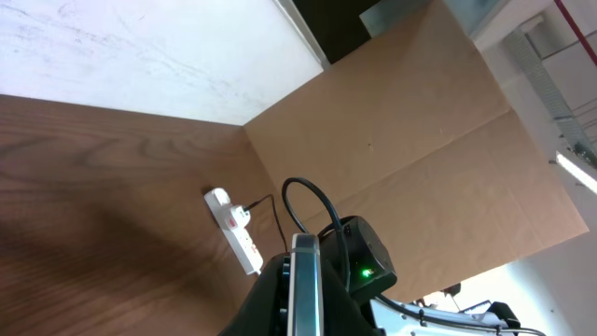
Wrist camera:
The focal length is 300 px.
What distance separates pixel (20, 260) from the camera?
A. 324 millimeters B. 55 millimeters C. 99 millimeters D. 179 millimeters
A
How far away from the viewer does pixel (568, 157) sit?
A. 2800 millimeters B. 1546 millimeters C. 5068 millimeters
A
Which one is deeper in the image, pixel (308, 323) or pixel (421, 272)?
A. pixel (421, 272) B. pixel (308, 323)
A
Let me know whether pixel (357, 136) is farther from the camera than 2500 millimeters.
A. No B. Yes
A
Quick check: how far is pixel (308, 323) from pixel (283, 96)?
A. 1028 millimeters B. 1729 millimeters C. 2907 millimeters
A
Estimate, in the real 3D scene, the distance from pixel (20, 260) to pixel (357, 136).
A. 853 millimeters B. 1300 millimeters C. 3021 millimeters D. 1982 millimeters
A
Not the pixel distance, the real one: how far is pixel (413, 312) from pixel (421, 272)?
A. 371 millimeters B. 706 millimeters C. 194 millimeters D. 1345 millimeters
B
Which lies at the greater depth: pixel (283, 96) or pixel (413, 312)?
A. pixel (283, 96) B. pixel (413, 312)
A
